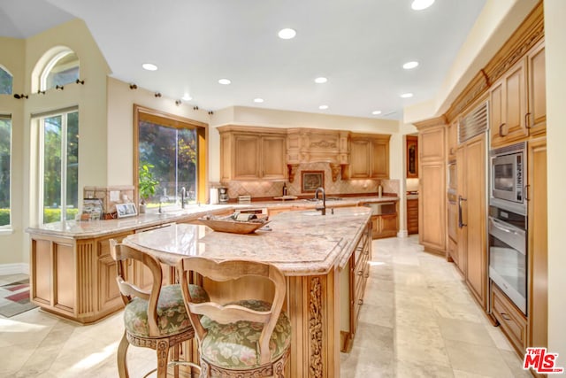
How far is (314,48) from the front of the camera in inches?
109

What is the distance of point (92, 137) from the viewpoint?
3.34 meters

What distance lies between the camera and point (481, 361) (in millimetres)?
1965

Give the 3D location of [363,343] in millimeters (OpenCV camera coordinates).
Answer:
(661, 1265, 2188)

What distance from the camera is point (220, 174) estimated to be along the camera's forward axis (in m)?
5.14

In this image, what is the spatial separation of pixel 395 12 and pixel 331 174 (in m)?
4.14

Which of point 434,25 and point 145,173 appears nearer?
point 434,25

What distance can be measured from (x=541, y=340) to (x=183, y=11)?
338cm

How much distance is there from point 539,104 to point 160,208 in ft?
13.3

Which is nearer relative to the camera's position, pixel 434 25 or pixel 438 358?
pixel 438 358

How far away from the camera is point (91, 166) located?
3354 mm

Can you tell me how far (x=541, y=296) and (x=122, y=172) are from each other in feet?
13.7

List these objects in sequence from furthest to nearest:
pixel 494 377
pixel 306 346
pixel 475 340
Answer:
1. pixel 475 340
2. pixel 494 377
3. pixel 306 346

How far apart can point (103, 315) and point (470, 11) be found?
4260mm

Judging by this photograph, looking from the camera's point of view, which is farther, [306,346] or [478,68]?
[478,68]

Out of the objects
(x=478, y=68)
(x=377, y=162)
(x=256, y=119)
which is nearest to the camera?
(x=478, y=68)

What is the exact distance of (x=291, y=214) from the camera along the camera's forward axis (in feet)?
10.0

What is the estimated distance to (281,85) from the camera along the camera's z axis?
3842 millimetres

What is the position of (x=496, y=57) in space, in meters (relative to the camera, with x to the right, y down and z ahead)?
(1.86, -1.14, 2.34)

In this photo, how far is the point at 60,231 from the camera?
2506 mm

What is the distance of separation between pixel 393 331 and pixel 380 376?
0.64 metres

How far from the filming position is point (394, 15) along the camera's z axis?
2.22 meters

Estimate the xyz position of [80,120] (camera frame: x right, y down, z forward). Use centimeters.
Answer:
(-258, -87, 342)
